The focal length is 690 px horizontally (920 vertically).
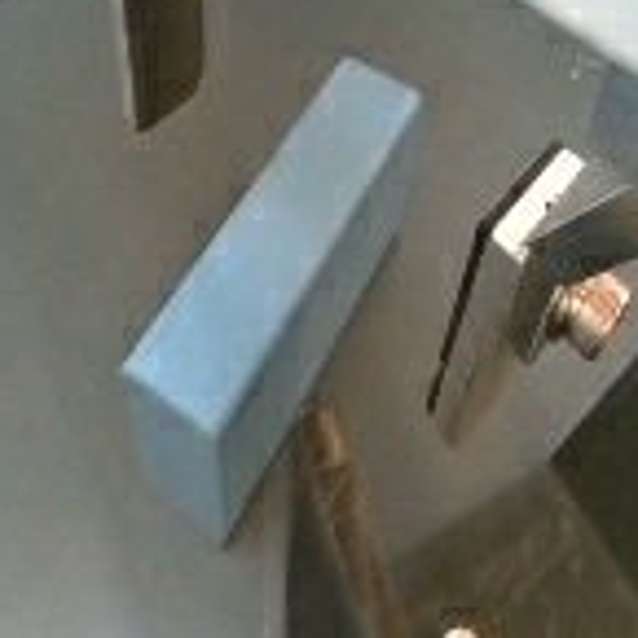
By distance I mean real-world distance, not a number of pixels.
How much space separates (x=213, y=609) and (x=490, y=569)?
66 millimetres

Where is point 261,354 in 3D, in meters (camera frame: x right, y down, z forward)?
(-0.013, 0.006, 0.150)

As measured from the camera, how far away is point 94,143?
0.239 metres

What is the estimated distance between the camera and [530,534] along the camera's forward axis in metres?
0.169

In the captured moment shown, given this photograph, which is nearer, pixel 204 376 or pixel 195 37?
pixel 204 376

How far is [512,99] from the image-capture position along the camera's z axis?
263 millimetres

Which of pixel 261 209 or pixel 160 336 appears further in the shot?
pixel 261 209

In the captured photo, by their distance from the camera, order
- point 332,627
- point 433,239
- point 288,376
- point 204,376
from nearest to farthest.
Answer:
point 332,627 < point 204,376 < point 288,376 < point 433,239

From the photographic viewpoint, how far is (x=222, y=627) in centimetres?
15.9

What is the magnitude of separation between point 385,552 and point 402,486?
0.015m

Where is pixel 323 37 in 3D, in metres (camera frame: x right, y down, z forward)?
(0.001, -0.083, 0.276)

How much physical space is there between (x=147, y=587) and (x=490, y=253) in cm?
10.2

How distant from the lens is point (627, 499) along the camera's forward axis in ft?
0.548

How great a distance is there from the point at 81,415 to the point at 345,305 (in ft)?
0.253

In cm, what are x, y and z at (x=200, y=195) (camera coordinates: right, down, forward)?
(-4.0, -3.1, 22.9)

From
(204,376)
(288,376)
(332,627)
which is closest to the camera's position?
(332,627)

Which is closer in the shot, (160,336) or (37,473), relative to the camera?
(160,336)

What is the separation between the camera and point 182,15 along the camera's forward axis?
164 mm

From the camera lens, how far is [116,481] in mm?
175

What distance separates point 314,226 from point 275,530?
5.8cm

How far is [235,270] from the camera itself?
0.525ft

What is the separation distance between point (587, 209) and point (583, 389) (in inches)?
4.15

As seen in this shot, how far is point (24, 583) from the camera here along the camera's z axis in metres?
0.160
